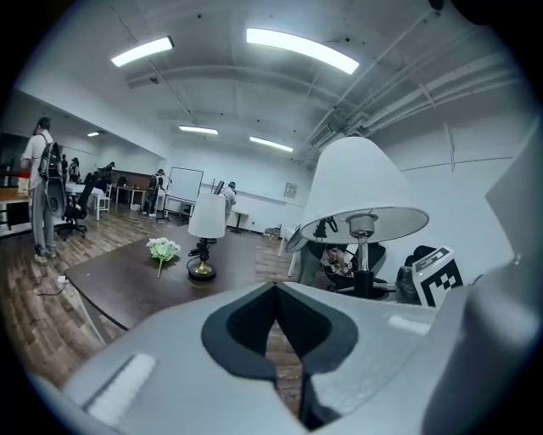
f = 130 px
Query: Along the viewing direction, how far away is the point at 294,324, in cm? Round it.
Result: 8 cm.
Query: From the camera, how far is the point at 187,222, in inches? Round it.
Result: 140 in.
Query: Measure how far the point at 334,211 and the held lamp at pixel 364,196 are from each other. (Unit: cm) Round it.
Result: 4 cm.
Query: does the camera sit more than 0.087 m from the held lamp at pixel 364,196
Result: Yep.
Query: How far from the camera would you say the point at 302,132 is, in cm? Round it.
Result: 282 cm.
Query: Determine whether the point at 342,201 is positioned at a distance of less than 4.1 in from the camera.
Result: Nope.
